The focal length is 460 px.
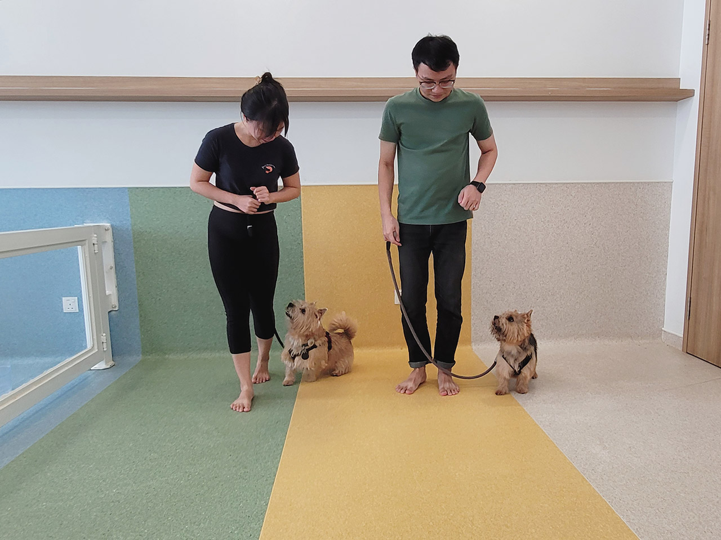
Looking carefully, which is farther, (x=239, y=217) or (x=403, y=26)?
(x=403, y=26)

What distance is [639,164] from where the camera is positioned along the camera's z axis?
103 inches

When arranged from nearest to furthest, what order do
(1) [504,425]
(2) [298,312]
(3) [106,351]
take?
(1) [504,425] < (2) [298,312] < (3) [106,351]

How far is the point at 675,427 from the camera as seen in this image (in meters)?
1.68

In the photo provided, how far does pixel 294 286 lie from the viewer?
260 centimetres

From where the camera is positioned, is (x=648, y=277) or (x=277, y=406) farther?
(x=648, y=277)

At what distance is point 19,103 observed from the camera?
7.89 ft

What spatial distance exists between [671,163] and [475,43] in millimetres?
1317

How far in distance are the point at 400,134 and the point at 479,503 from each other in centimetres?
136

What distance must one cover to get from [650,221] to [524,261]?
771mm

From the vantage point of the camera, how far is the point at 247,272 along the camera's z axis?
1877mm

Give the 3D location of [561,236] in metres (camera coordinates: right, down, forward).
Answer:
(1.15, -0.19, 2.64)

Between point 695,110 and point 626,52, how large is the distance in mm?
473

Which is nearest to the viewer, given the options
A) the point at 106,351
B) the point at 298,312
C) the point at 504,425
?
the point at 504,425

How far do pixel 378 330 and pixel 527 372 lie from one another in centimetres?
90

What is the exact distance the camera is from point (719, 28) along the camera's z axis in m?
2.26

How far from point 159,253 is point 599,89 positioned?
2.54 meters

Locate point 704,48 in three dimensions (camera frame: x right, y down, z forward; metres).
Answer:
(1.75, -1.13, 2.35)

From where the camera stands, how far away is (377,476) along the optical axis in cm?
140

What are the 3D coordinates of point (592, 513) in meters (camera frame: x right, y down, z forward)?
(0.61, 0.64, 1.21)

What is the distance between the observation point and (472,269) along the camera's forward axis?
2629 mm

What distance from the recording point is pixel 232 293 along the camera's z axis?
1823 mm
